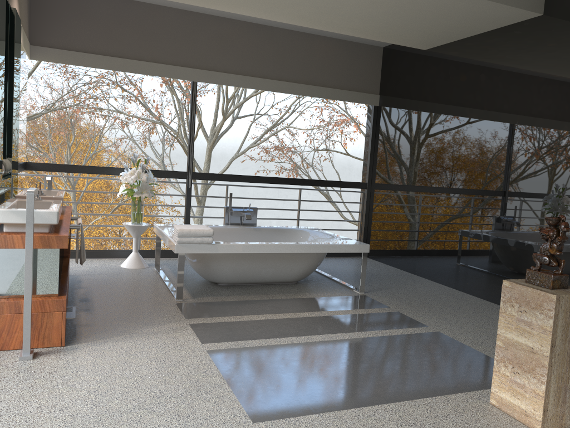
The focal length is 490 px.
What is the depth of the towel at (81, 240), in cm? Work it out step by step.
Edges: (74, 216), (83, 264)
Real span ≈ 39.4 cm
Apparent span = √((83 − 74)² + (264 − 216)²) = 49 px
Depth = focal length × real span / apparent span = 490 × 39.4 / 49 = 394.0 cm
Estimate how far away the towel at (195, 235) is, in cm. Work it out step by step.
Edges: (172, 233), (213, 234)
Real span ≈ 36.2 cm
Apparent span = √((213 − 172)² + (234 − 233)²) = 41 px
Depth = focal length × real span / apparent span = 490 × 36.2 / 41 = 432.6 cm
